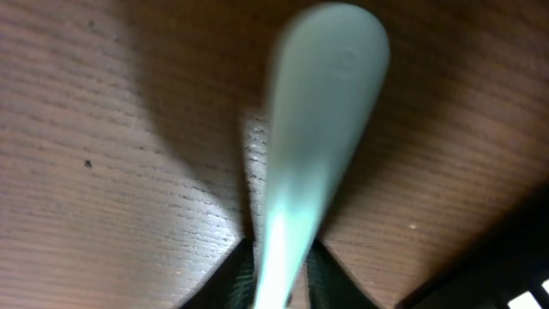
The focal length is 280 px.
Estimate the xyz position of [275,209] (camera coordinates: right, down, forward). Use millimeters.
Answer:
(0, 17, 86)

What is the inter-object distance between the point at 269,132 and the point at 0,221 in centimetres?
8.9

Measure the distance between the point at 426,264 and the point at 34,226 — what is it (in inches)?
5.54

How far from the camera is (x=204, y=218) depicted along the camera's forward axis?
88mm

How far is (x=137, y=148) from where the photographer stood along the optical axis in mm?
71

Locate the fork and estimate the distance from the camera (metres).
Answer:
[317,129], 0.069 metres

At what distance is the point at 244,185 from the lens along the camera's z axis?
8.1cm

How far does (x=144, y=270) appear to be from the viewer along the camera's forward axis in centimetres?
10.5

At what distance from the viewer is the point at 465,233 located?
9.9 cm

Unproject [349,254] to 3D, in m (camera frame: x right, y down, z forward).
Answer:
(0.028, 0.037, 0.104)

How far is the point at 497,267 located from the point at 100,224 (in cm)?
13.2

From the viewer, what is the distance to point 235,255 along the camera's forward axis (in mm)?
78

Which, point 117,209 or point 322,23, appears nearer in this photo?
point 322,23

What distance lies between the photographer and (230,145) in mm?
72

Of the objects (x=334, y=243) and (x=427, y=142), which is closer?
(x=427, y=142)

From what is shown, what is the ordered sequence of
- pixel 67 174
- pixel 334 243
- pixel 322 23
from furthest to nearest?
1. pixel 334 243
2. pixel 67 174
3. pixel 322 23

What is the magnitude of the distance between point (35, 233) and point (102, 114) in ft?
0.18

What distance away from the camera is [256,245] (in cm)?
9.7
